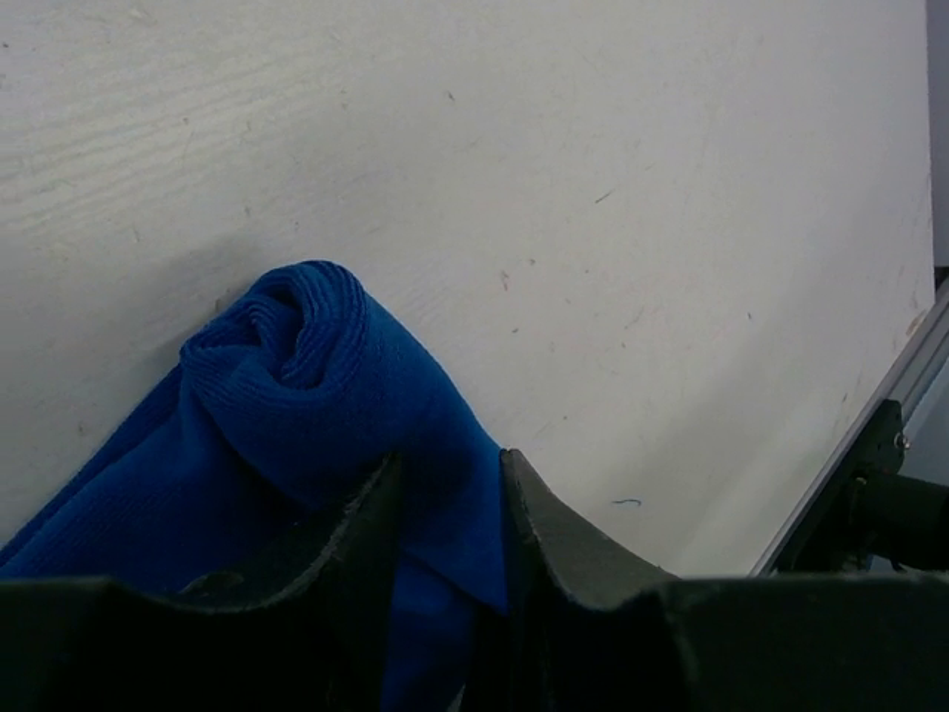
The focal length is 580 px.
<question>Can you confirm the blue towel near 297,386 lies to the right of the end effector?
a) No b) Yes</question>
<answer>a</answer>
